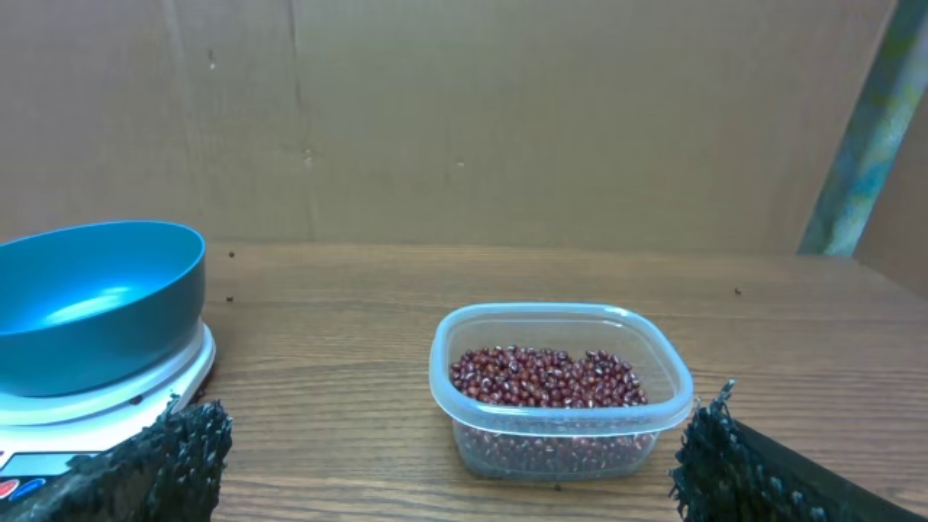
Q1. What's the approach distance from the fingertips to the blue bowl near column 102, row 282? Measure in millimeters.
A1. 278 millimeters

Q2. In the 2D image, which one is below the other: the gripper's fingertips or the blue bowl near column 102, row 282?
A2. the gripper's fingertips

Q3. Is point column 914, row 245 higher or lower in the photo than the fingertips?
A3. higher

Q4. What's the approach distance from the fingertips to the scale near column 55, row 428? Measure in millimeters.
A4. 151 millimeters

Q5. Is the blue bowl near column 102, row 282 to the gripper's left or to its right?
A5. left

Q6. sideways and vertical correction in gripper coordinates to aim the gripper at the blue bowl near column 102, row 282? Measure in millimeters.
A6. left by 306 millimeters, then down by 111 millimeters

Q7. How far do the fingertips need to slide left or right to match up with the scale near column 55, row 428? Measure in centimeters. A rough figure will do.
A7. left by 26 centimeters

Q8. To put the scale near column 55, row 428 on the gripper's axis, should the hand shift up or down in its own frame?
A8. down

